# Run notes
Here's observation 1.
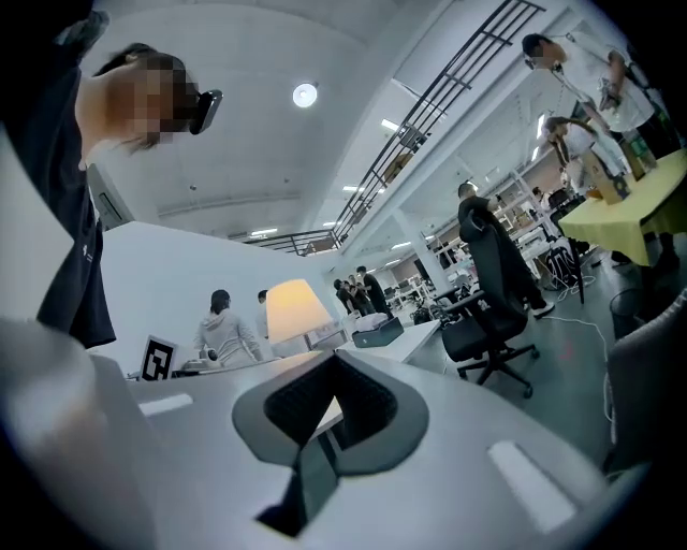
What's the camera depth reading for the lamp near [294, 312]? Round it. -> 0.4 m.
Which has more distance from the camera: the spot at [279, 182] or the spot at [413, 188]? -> The spot at [279, 182].
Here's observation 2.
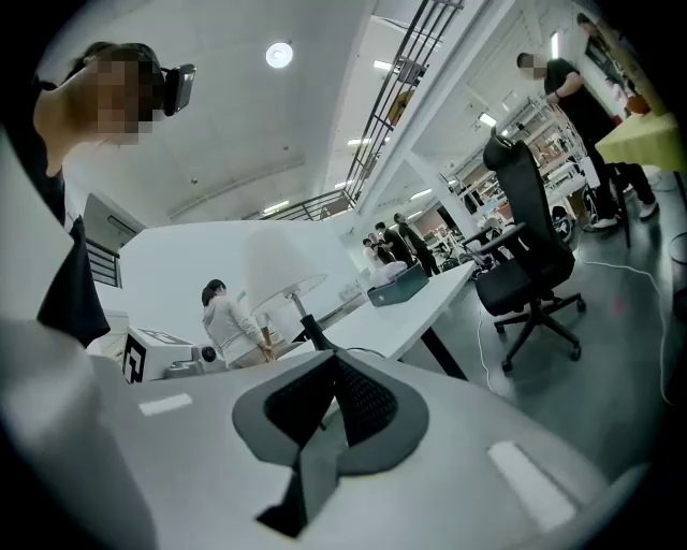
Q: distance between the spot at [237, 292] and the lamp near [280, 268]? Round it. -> 2.0 m.
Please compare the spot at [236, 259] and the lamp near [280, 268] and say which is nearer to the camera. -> The lamp near [280, 268].
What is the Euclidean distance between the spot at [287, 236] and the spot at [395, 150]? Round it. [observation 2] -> 3.3 m.
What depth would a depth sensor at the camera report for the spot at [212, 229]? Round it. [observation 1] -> 5.3 m.
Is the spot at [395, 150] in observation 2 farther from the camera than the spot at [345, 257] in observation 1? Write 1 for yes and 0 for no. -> 0
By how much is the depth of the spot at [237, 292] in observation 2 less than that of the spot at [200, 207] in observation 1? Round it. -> 2.4 m.
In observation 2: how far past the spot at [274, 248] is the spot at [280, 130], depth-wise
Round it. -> 3.4 m.
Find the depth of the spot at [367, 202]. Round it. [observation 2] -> 4.1 m.
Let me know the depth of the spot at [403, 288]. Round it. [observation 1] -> 7.2 m.
